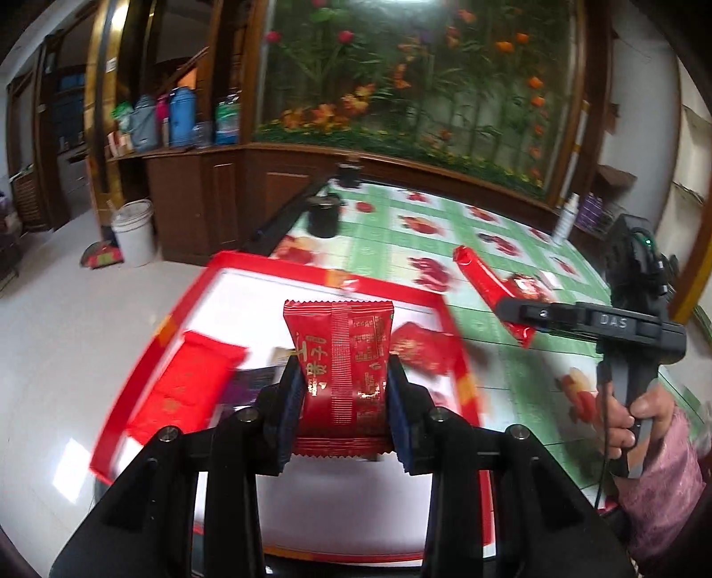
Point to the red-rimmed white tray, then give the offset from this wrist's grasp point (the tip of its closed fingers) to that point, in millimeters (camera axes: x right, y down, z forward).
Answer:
(321, 278), offset (-23, -50, 170)

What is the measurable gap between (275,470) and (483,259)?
0.494 m

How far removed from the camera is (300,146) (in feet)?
4.074

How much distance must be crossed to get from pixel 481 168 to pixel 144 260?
216.9cm

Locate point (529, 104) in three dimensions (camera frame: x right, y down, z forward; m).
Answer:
(1.036, -1.037, 0.982)

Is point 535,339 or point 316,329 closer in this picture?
point 316,329

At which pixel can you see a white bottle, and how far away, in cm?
[564,218], 60.4 cm

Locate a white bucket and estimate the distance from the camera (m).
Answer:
(132, 231), 1.346 m

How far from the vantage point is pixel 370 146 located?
1280 mm

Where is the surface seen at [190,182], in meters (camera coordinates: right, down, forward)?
(-0.820, -0.588, 1.238)

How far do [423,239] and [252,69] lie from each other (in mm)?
1324

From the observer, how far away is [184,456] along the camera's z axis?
0.061m

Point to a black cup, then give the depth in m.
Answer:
(324,216), 0.413 m

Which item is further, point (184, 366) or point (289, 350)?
point (289, 350)

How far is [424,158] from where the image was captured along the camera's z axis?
4.190ft

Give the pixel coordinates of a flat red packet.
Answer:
[187,389]

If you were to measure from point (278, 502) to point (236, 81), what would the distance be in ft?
5.792

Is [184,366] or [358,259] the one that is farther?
[358,259]

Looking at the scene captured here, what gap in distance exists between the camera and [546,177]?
118.8 cm

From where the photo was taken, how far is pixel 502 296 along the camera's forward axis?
0.615 ft

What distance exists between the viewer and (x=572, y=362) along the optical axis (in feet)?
0.881

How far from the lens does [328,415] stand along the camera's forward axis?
104mm
